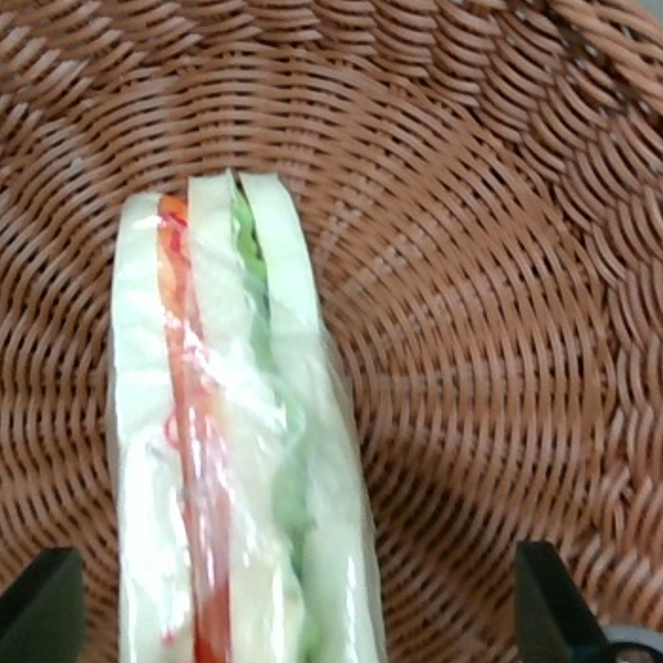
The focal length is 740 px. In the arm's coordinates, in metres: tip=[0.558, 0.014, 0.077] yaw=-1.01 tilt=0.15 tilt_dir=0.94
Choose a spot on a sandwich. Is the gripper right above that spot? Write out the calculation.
Sandwich: at (235, 466)
Going straight down, the gripper lands at: (294, 520)
Error right in the picture ~ -0.010 m
Error up in the picture ~ 0.016 m
Picture right, in the arm's axes = (cos(yaw), sin(yaw)) = (cos(-1.01), sin(-1.01)) = (0.532, -0.847)
Picture up, in the arm's axes = (-sin(yaw), cos(yaw)) = (0.847, 0.532)
Move = error right * picture right + error up * picture up = -0.010 * (0.532, -0.847) + 0.016 * (0.847, 0.532) = (0.008, 0.017) m
New position = tip + move = (0.558, 0.014) + (0.008, 0.017) = (0.566, 0.031) m
Length of the move = sqrt(0.008**2 + 0.017**2) = 0.019 m
Lined up (within 0.02 m)? 0.019 < 0.02, so yes
